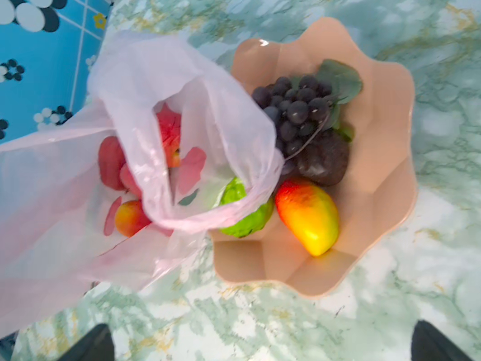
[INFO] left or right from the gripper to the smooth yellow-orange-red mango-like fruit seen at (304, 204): right
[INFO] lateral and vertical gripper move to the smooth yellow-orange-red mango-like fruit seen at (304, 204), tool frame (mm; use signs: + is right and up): (43, -64)
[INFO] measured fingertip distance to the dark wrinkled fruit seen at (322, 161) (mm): 201
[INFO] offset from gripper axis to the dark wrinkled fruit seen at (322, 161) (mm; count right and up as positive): (60, -34)
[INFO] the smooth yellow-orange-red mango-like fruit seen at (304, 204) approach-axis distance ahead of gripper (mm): 167
